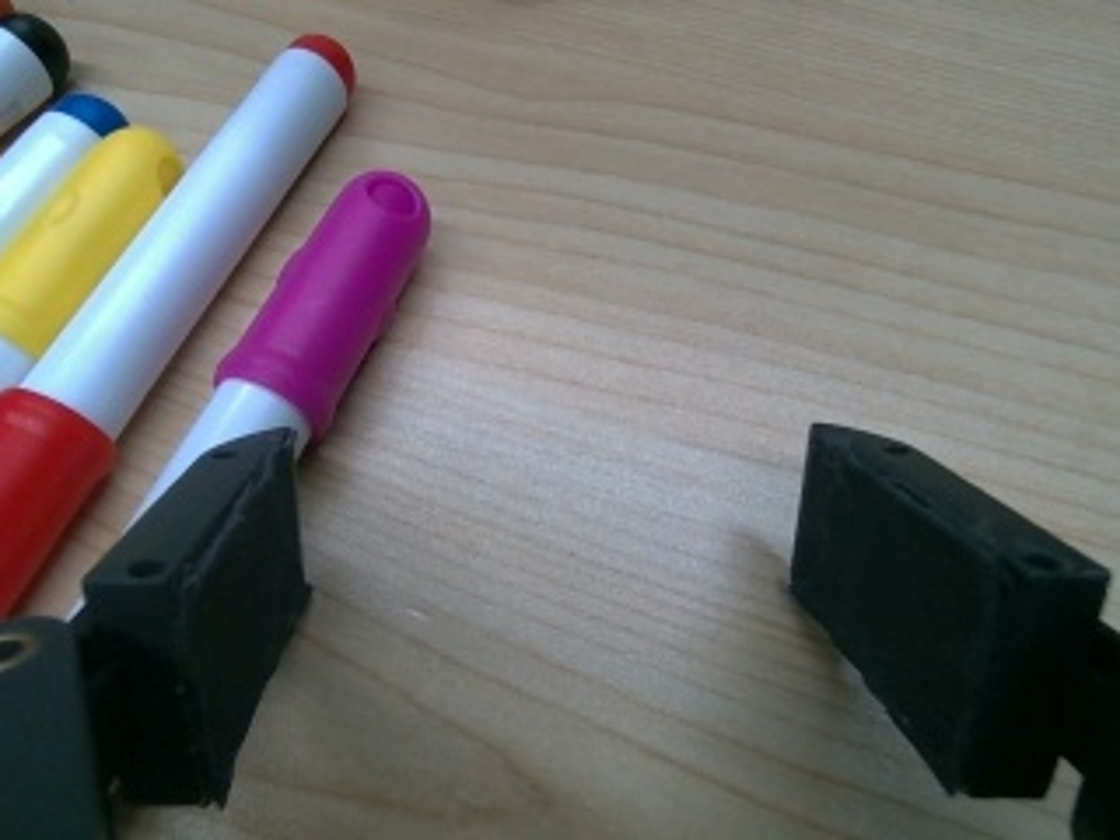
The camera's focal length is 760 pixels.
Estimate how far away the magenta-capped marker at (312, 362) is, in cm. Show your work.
Real span ~ 1.7 cm
Opposite edges: (249, 326), (349, 383)
Span in the image = sqrt((349 - 249)**2 + (383 - 326)**2) = 115 px
Distance from the camera = focal length * real span / span in the image = 760 * 1.7 / 115 = 11.2 cm
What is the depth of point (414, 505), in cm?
11.2
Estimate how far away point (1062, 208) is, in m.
0.141
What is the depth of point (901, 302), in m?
0.130
